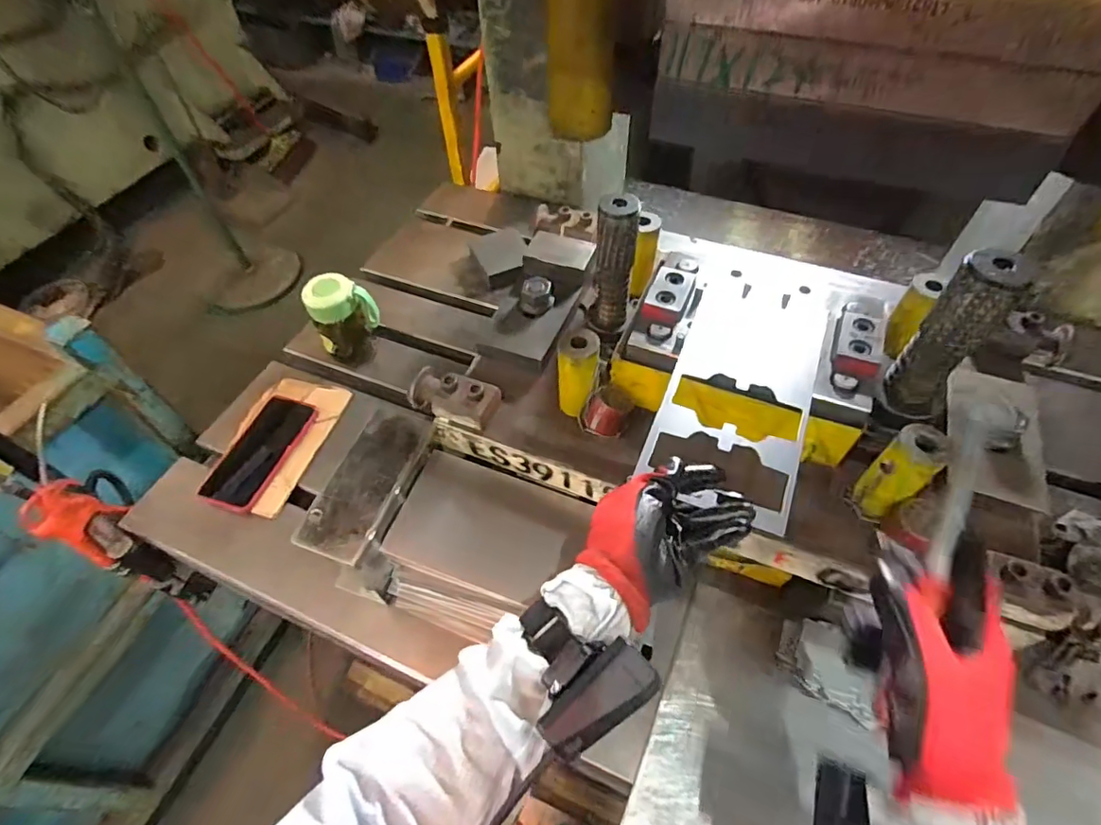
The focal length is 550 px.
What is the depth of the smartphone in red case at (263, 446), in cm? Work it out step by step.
Edge pixels: (293, 400), (221, 503)
True span ~ 16.4 cm
Apparent span = sqrt((293 - 221)**2 + (503 - 400)**2) = 126 px
Depth = focal length * true span / apparent span = 550 * 16.4 / 126 = 71.6 cm
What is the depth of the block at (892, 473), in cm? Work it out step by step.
Edge pixels: (939, 430), (860, 516)
True span ~ 10.0 cm
Apparent span = sqrt((939 - 860)**2 + (516 - 430)**2) = 117 px
Depth = focal length * true span / apparent span = 550 * 10.0 / 117 = 47.0 cm
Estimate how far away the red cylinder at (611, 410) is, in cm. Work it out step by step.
Edge pixels: (620, 387), (595, 435)
True span ~ 5.5 cm
Apparent span = sqrt((620 - 595)**2 + (435 - 387)**2) = 54 px
Depth = focal length * true span / apparent span = 550 * 5.5 / 54 = 56.0 cm
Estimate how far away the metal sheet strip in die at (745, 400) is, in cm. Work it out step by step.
Edge pixels: (819, 286), (756, 528)
True span ~ 23.3 cm
Apparent span = sqrt((819 - 756)**2 + (528 - 286)**2) = 250 px
Depth = focal length * true span / apparent span = 550 * 23.3 / 250 = 51.3 cm
